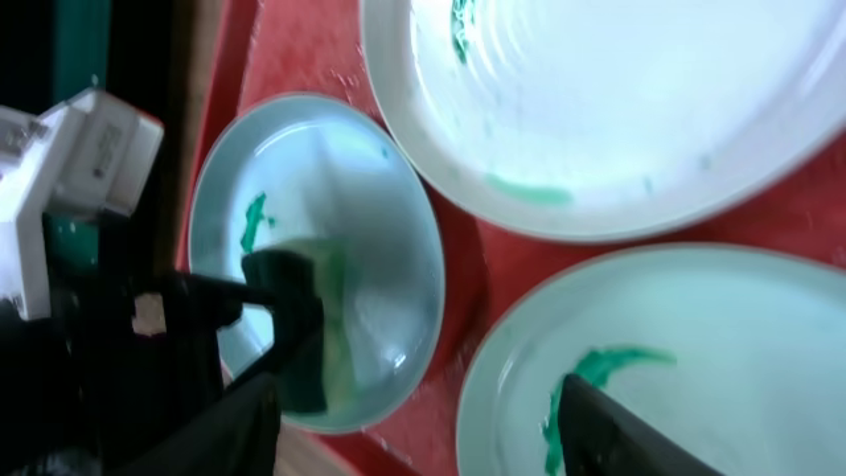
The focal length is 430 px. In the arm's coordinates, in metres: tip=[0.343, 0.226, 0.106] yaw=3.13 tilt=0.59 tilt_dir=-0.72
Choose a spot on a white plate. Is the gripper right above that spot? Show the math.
White plate: at (635, 91)
Where the gripper would land: (519, 311)
Error right in the image ≈ 0.040 m
Error up in the image ≈ 0.087 m
Image right, in the arm's axes = (cos(yaw), sin(yaw)) = (cos(3.13), sin(3.13)) = (-1.000, 0.012)
Image up, in the arm's axes = (-sin(yaw), cos(yaw)) = (-0.012, -1.000)
Move = error right · image right + error up · image up = 0.040 · (-1.000, 0.012) + 0.087 · (-0.012, -1.000) = (-0.041, -0.087) m
New position = tip + move = (0.343, 0.226) + (-0.041, -0.087) = (0.302, 0.139) m
Length of the move = √((-0.041)² + (-0.087)²) = 0.096 m
Lined up (within 0.02 m)? 0.096 ≥ 0.02, so no
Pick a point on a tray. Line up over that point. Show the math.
Tray: at (461, 286)
Where the gripper would land: (519, 311)
Error right in the image ≈ -0.033 m
Error up in the image ≈ 0.005 m
Image right, in the arm's axes = (cos(yaw), sin(yaw)) = (cos(3.13), sin(3.13)) = (-1.000, 0.012)
Image up, in the arm's axes = (-sin(yaw), cos(yaw)) = (-0.012, -1.000)
Move = error right · image right + error up · image up = -0.033 · (-1.000, 0.012) + 0.005 · (-0.012, -1.000) = (0.033, -0.005) m
New position = tip + move = (0.343, 0.226) + (0.033, -0.005) = (0.376, 0.221) m
Length of the move = √(0.033² + (-0.005)²) = 0.033 m
Lined up to begin with (within 0.02 m)? 0.033 ≥ 0.02, so no
